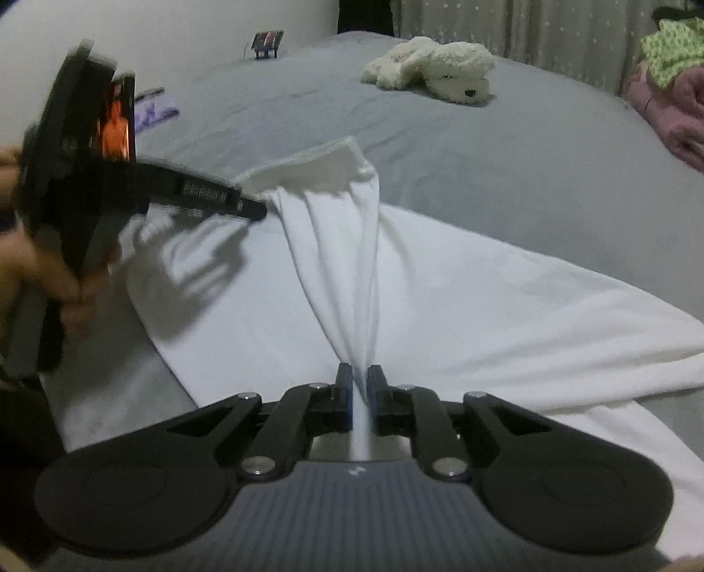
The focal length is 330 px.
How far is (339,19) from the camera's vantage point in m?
1.838

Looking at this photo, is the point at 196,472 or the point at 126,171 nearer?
the point at 196,472

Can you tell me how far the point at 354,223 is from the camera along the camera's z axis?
0.225 m

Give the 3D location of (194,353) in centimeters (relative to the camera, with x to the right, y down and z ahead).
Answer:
(-8.8, 3.4, 16.4)

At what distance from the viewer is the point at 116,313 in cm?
19.2

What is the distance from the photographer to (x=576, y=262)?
0.691ft

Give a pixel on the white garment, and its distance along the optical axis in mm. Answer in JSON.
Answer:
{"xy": [440, 299], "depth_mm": 170}

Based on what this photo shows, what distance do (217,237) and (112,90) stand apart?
0.233 meters

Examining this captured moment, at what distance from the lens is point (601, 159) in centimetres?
35.5

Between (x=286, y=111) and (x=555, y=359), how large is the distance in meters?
0.482

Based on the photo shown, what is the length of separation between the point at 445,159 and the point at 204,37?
1767 millimetres

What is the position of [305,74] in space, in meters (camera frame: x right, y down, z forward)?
(-0.118, -0.530, 0.661)

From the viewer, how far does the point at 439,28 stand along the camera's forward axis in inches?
68.97

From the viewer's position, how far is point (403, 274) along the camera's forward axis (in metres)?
0.184

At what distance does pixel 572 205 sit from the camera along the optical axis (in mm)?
265

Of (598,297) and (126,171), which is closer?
(126,171)

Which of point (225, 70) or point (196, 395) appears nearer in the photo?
point (196, 395)

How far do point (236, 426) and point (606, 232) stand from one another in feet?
1.071
